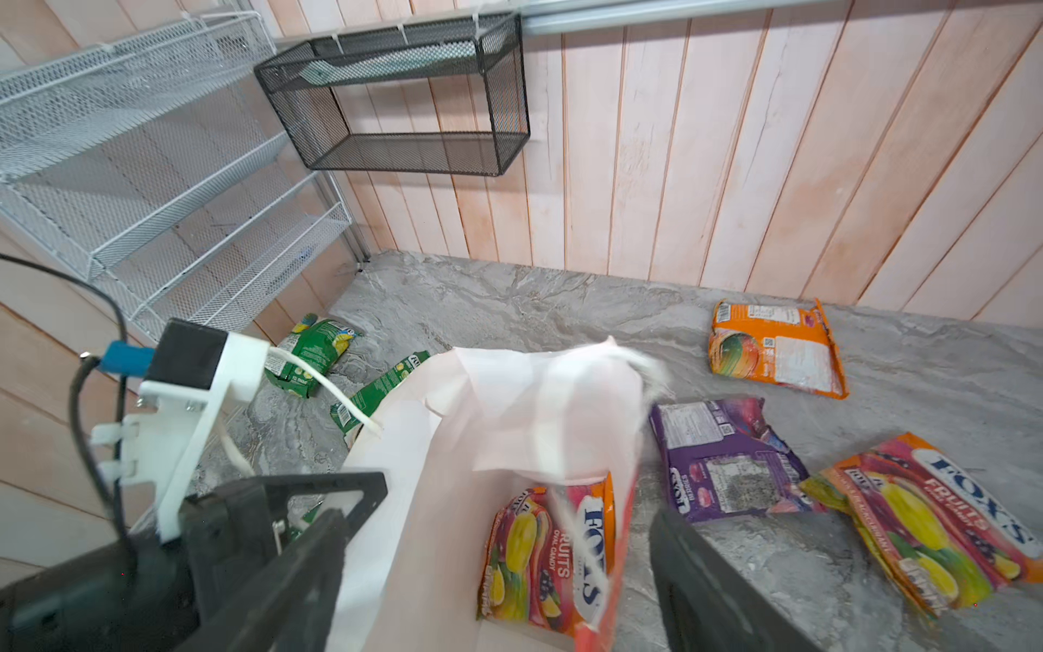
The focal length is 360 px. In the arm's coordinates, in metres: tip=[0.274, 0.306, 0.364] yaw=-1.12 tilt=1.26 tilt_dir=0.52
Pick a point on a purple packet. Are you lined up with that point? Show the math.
Purple packet: at (736, 471)
Where the gripper would land if it went straight down: below the image
Error right in the image ≈ 0.202 m
Error up in the image ≈ 0.135 m
Image right, in the arm's axes = (cos(yaw), sin(yaw)) = (cos(-1.12), sin(-1.12)) = (0.436, -0.900)
Image up, in the arm's axes = (-sin(yaw), cos(yaw)) = (0.900, 0.436)
Move = error right × image right + error up × image up = 0.202 × (0.436, -0.900) + 0.135 × (0.900, 0.436) = (0.210, -0.123) m
New position = tip + move = (0.274, 0.306) + (0.210, -0.123) = (0.484, 0.183) m
Distance to move = √(0.210² + (-0.123)²) = 0.243 m
Lined up (within 0.02 m)? 0.243 ≥ 0.02, so no
